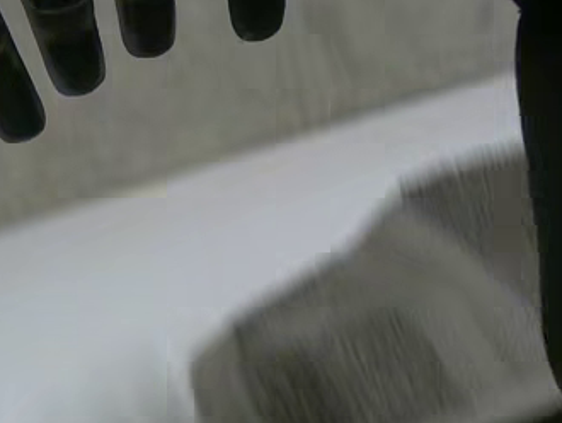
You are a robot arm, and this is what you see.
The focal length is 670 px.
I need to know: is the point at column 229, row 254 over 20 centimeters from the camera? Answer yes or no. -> Yes
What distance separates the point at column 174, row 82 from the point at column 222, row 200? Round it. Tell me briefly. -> approx 14 centimeters
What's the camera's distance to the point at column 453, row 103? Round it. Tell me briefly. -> Somewhere near 71 centimeters.
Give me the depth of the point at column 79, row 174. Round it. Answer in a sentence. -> The point at column 79, row 174 sits about 65 centimeters away.
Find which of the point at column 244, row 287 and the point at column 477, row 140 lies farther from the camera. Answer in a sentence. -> The point at column 477, row 140, it's more distant.
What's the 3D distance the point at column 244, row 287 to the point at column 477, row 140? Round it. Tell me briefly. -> About 27 centimeters.
